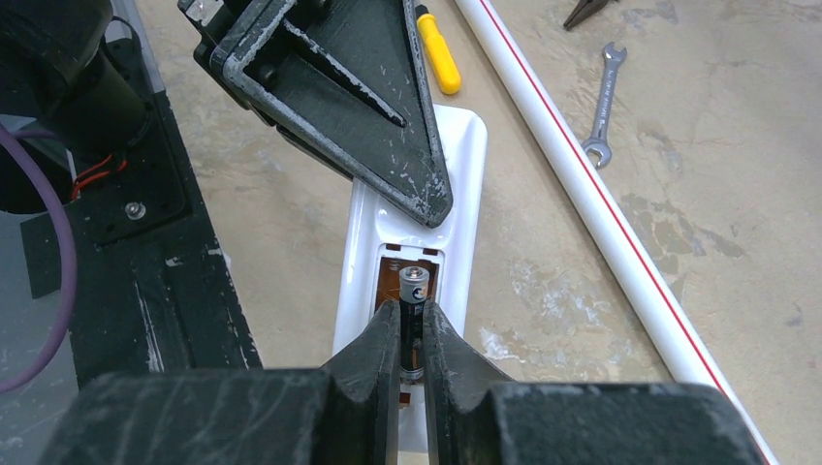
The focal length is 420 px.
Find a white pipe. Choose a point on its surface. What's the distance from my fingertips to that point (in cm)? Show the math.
Where the fingertips would meet: pixel (413, 313), depth ≈ 14.8 cm
White pipe: pixel (683, 351), depth ≈ 25.1 cm
Forward = object depth − fingertip depth = 25.1 − 14.8 = 10.3 cm
Right of the fingertips ≈ 16.2 cm
Down from the fingertips ≈ 4.2 cm
Total distance = √(forward² + right² + down²) = √(10.3² + 16.2² + 4.2²) = 19.7 cm
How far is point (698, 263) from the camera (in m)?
0.30
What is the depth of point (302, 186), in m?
0.32
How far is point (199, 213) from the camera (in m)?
0.32
